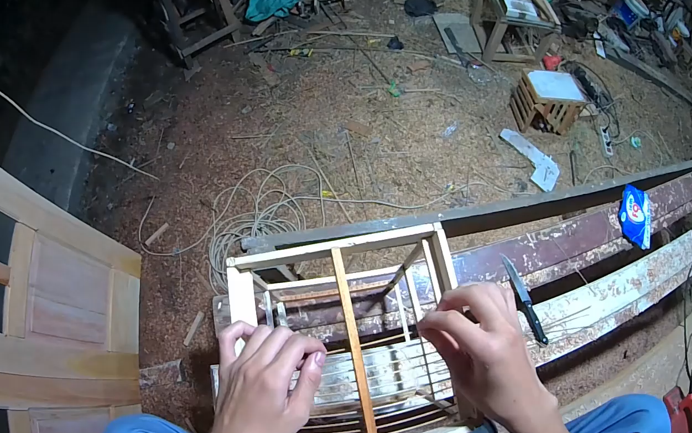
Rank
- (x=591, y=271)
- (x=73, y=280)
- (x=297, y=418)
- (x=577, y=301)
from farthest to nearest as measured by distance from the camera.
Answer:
1. (x=591, y=271)
2. (x=73, y=280)
3. (x=577, y=301)
4. (x=297, y=418)

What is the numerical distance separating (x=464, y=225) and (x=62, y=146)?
7.162ft

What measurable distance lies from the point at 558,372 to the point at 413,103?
131.4cm

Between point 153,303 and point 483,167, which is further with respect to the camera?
point 483,167

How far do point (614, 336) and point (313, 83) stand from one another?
1.757m

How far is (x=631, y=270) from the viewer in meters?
0.653

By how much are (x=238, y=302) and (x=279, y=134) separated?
1.278m

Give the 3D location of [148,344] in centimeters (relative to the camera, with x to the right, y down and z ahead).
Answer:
(-76.6, 52.7, 111.6)

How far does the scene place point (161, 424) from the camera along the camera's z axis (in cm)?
30.6

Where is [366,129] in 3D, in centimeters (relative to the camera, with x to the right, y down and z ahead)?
(9.6, -38.5, 148.0)

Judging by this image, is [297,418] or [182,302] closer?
[297,418]

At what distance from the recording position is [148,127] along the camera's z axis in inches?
62.56

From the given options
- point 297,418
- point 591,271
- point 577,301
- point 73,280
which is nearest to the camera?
point 297,418

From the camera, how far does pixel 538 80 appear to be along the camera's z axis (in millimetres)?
1264

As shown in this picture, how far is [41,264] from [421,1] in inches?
92.34

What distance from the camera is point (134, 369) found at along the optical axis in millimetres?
1036

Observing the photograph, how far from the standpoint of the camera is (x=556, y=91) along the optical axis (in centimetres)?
121.6

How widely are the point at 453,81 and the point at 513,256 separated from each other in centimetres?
126.2

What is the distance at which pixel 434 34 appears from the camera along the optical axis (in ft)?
5.737

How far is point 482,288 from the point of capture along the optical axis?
0.884 ft

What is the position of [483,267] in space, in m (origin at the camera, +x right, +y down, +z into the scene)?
(0.289, 0.109, 0.671)

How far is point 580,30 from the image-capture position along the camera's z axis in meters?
1.555

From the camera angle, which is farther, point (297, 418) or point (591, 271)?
point (591, 271)
